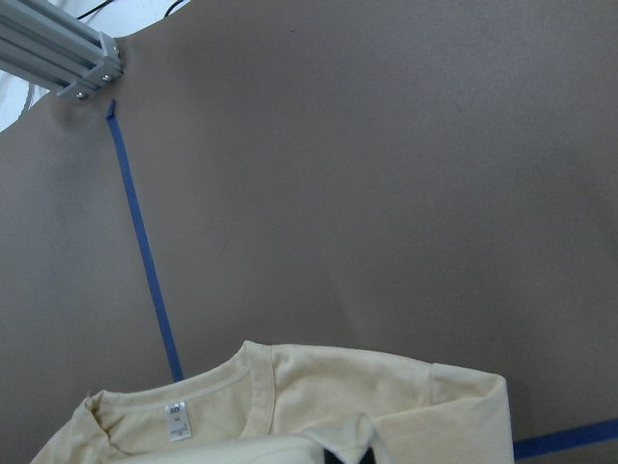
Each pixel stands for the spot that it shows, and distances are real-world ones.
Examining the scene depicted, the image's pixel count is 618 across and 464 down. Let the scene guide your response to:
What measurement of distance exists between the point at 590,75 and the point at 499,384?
192 mm

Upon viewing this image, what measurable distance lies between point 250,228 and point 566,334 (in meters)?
0.222

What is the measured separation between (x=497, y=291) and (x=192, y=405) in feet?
0.783

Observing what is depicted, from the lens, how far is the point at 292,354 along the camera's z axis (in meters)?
0.315

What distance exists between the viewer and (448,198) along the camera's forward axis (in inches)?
11.49

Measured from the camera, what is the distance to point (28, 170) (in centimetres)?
44.8

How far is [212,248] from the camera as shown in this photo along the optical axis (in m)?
0.356

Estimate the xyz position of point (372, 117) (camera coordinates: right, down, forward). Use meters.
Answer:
(0.044, -0.080, 0.317)

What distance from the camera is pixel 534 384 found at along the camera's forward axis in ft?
0.862

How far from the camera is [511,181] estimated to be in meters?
0.278

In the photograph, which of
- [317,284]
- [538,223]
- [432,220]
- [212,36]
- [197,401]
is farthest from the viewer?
[212,36]

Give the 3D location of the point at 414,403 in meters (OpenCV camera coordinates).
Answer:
(0.066, 0.109, 0.282)

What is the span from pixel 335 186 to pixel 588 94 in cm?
16.6

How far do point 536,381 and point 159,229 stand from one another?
11.76 inches

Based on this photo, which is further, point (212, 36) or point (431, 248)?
point (212, 36)

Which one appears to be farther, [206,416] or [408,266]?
[206,416]

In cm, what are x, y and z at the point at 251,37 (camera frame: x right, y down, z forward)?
(-4.8, -15.7, 36.2)

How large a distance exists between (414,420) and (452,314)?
0.230 ft

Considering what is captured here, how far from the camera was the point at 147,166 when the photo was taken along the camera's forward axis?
15.34 inches

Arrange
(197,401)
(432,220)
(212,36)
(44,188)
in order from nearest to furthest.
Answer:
(432,220) → (197,401) → (212,36) → (44,188)

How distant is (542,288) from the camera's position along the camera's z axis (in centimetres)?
26.6

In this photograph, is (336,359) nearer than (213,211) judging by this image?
Yes

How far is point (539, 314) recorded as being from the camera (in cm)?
26.5
